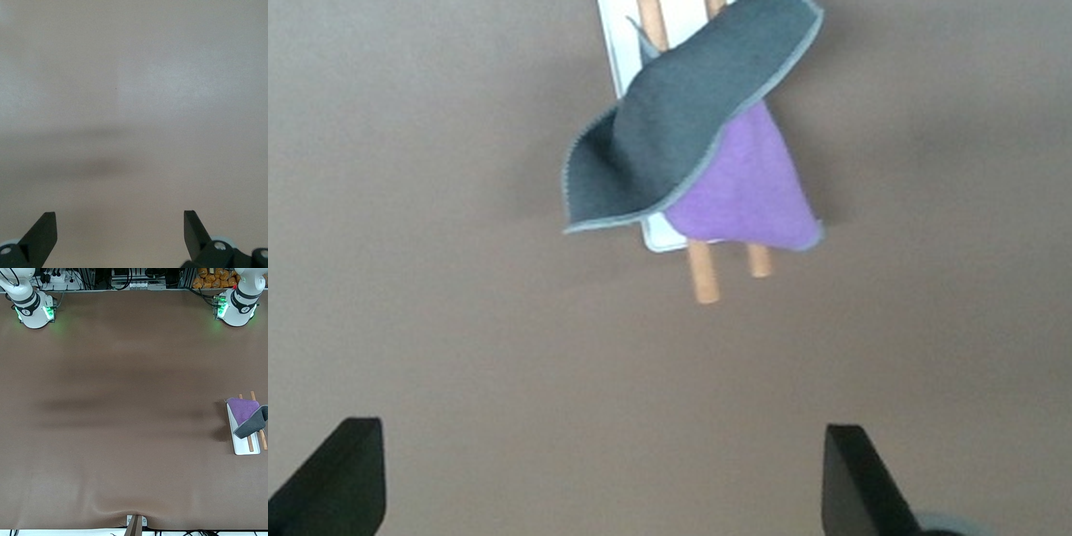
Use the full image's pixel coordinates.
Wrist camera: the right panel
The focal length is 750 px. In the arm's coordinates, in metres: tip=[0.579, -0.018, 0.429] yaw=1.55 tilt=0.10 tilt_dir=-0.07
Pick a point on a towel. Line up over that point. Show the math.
Towel: pixel (697, 128)
Spot straight below the gripper: (639, 188)
Gap right in the image ≈ 0.035 m
Gap up in the image ≈ 0.039 m
Image right, in the arm's axes = (cos(yaw), sin(yaw)) = (cos(1.55), sin(1.55)) = (0.021, 1.000)
Image up, in the arm's axes = (-sin(yaw), cos(yaw)) = (-1.000, 0.021)
Move = gap right * image right + gap up * image up = 0.035 * (0.021, 1.000) + 0.039 * (-1.000, 0.021) = (-0.038, 0.036) m
Target = tip + move = (0.579, -0.018) + (-0.038, 0.036) = (0.541, 0.018) m
Length of the move = sqrt((-0.038)^2 + 0.036^2) = 0.052 m
Already lined up (within 0.02 m)? 0.052 >= 0.02, so no
